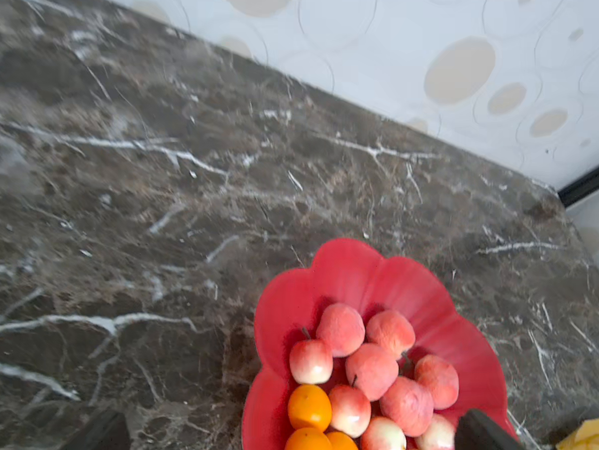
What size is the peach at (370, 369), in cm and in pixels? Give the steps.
Actual size ≈ 4.0 cm
Opposite edges: (355, 387), (387, 350)
Size in the image = √((387 − 355)² + (387 − 350)²) = 49 px
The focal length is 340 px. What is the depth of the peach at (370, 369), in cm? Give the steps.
Distance = focal length × actual size ÷ size in the image = 340 × 4.0 ÷ 49 = 27.8 cm
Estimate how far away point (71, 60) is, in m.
0.342
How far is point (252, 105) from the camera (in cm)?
43.0
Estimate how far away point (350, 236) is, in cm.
39.5
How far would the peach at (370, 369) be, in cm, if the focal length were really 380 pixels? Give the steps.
Distance = focal length × actual size ÷ size in the image = 380 × 4.0 ÷ 49 = 31.0 cm
